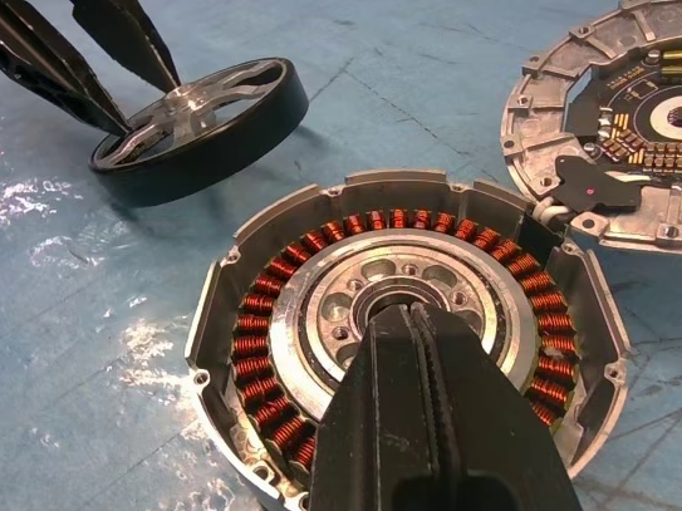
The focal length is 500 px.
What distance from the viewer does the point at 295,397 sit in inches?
4.20

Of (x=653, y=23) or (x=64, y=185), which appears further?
(x=64, y=185)

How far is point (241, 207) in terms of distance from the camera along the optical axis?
19.7 centimetres

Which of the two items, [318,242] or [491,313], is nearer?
[491,313]

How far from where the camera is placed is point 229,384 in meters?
0.116

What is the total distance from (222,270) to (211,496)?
0.056m

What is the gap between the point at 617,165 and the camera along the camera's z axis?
0.132m

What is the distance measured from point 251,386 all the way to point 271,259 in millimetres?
40

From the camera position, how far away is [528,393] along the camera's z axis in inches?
4.21

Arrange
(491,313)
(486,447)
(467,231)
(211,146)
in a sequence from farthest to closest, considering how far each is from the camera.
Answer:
(211,146)
(467,231)
(491,313)
(486,447)

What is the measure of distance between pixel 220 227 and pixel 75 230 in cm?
5.8

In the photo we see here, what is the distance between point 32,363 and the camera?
0.503ft

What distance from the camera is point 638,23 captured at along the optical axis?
0.148 metres

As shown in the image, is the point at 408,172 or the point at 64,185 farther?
the point at 64,185

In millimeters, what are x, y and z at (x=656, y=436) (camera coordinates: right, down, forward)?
(78, 45, 119)

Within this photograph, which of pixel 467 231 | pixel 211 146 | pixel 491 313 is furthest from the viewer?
pixel 211 146

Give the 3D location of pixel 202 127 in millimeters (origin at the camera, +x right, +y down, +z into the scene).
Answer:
(-50, -46, 183)

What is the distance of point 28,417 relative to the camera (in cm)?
14.1

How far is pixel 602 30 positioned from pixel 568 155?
5.0cm

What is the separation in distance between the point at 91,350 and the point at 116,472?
0.041 metres

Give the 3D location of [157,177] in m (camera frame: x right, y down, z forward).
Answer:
(-0.061, -0.026, 0.167)

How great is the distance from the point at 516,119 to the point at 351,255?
0.224 ft

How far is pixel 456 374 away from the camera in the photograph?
7.0 centimetres
